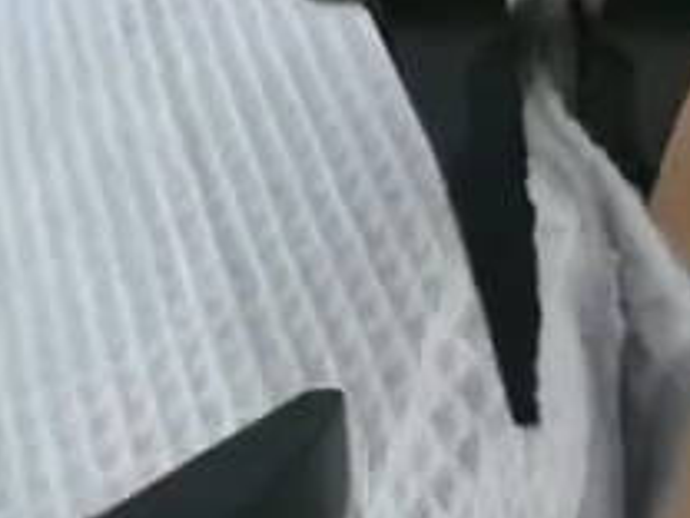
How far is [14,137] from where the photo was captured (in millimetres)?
269

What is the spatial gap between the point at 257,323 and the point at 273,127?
0.162 ft

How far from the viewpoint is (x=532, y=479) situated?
7.07 inches

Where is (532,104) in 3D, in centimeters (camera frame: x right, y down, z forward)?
(2.7, -2.2, 15.1)

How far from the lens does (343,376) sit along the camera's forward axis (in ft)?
0.67

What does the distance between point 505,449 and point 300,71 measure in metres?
0.11

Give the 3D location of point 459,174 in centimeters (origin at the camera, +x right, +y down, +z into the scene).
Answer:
(1.6, -1.2, 14.9)

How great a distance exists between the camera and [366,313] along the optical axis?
21.1cm

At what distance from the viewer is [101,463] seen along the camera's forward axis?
213 millimetres

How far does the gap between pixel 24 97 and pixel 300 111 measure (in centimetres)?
7.3

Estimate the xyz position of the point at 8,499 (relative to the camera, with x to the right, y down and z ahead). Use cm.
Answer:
(-6.2, 4.5, 21.6)

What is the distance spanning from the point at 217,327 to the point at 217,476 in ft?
0.45

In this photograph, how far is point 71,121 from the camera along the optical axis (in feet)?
0.87

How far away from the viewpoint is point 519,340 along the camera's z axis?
15.3 centimetres

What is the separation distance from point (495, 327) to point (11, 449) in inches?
4.43

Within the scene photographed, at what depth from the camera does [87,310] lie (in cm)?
23.4

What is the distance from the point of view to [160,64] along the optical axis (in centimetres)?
26.8
